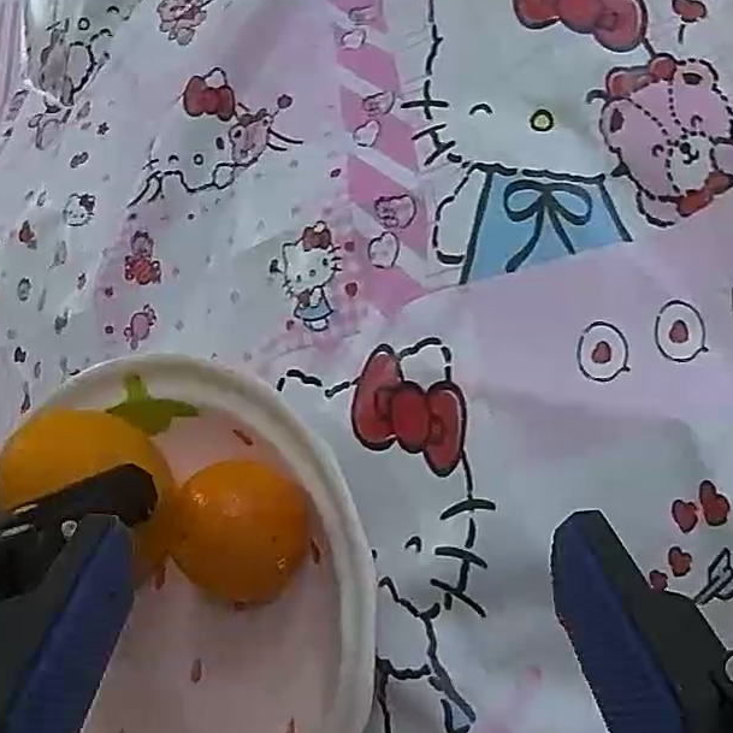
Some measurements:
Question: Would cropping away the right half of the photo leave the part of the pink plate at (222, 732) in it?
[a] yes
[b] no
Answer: [a]

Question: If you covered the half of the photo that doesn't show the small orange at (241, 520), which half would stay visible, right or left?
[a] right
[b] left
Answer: [b]

